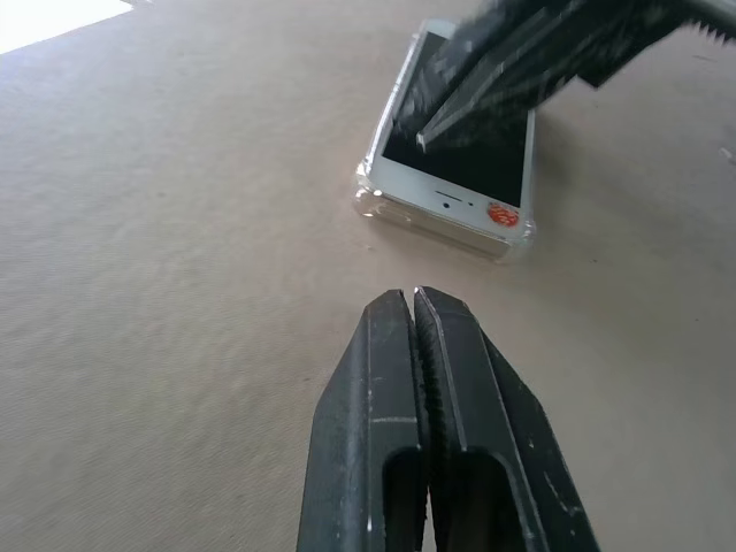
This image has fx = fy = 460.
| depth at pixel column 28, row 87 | 13.6 cm. |
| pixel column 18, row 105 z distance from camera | 13.1 cm. |
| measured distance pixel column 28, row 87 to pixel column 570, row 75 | 16.1 cm. |
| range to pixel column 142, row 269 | 11.1 cm. |
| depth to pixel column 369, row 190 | 13.8 cm. |
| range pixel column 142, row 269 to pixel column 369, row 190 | 6.7 cm. |
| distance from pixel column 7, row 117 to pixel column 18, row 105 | 0.6 cm. |
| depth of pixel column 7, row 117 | 12.8 cm. |
